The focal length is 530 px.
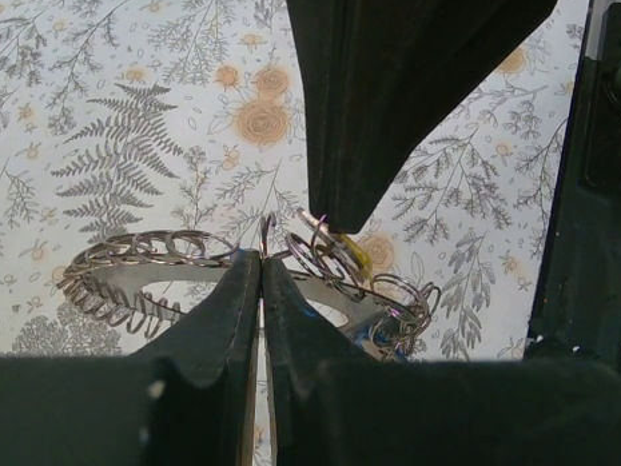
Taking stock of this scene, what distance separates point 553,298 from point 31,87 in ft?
1.471

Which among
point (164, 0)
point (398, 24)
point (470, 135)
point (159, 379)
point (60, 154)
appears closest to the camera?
point (159, 379)

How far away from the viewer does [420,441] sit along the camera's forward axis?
0.104ft

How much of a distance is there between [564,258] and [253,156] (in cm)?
24.5

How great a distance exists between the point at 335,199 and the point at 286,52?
35.6 centimetres

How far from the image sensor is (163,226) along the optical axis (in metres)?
0.388

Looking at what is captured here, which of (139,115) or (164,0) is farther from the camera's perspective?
(164,0)

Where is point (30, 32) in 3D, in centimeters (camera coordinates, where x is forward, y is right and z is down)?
(44.8, -25.7, -18.3)

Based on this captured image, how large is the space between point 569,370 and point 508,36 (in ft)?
0.372

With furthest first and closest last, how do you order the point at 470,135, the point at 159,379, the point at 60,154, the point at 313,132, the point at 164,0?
the point at 164,0
the point at 470,135
the point at 60,154
the point at 313,132
the point at 159,379

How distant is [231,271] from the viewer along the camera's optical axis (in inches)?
4.97

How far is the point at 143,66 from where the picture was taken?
1.448ft

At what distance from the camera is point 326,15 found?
103mm

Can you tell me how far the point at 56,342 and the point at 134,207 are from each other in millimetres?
111

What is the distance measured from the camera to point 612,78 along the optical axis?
44.3cm

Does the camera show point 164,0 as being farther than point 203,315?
Yes

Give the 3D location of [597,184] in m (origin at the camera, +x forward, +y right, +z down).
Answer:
(0.421, 0.222, -0.038)

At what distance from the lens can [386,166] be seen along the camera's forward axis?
131 millimetres

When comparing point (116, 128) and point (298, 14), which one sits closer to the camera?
point (298, 14)

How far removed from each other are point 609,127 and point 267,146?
0.911ft

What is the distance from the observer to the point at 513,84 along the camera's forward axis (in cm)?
45.6

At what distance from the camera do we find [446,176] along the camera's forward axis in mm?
418

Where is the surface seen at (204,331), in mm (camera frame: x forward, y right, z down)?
(89, -18, 17)
